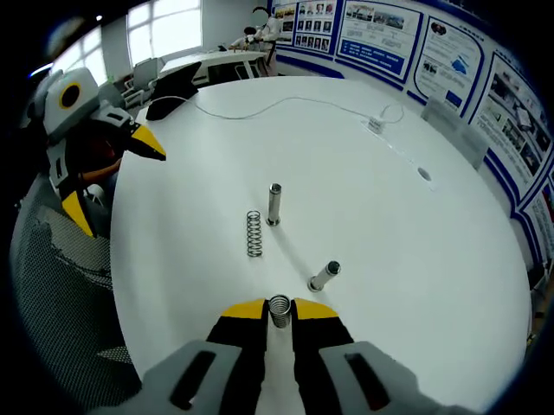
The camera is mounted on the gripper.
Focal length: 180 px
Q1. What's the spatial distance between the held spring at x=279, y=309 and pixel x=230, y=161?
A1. 23.1cm.

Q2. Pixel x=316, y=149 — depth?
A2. 30.9cm.

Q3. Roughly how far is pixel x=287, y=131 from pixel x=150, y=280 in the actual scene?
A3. 33.8cm.

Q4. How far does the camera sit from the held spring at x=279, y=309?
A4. 11.8cm.

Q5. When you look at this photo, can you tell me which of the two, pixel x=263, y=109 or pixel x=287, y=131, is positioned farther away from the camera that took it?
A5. Pixel x=263, y=109.

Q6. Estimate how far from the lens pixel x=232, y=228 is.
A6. 20.7cm.

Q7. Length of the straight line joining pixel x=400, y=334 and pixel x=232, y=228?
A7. 23.8cm.

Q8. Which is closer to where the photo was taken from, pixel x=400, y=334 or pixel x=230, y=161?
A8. Pixel x=400, y=334.

